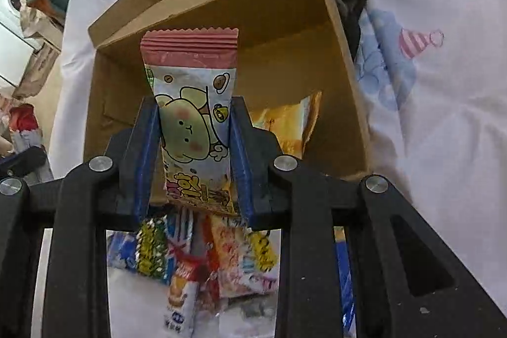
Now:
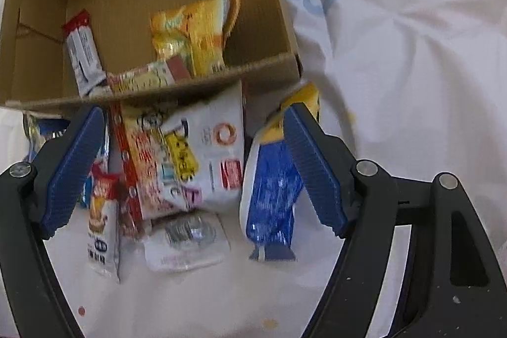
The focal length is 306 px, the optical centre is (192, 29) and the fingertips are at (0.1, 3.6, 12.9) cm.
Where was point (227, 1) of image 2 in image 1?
[307, 107]
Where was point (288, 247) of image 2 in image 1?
[350, 327]
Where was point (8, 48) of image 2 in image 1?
[94, 139]
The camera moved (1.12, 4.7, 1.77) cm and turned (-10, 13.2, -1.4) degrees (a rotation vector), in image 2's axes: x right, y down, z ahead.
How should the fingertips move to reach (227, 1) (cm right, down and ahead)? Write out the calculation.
Match in image 1: (307, 107)
Lens distortion: too large to triangulate
Depth ≈ 25.4 cm
Right of the camera = (x - centre x) * depth / focal length = (227 - 192) * 25.4 / 306 = 2.9 cm
Down from the camera = (y - centre y) * depth / focal length = (1 - 29) * 25.4 / 306 = -2.3 cm
Offset = (right, down, depth) - fingertips = (2.9, -2.3, 25.4) - (0.1, 3.6, 12.9) = (2.8, -5.9, 12.5) cm
Between the fingers? no
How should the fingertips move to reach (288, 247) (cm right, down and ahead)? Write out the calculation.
Match in image 1: (350, 327)
Lens distortion: too large to triangulate
Depth ≈ 12.4 cm
Right of the camera ≈ 5.0 cm
Down from the camera ≈ 11.4 cm
Offset = (right, down, depth) - fingertips = (5.0, 11.4, 12.4) - (0.1, 3.6, 12.9) = (4.9, 7.8, -0.5) cm
Between the fingers? no
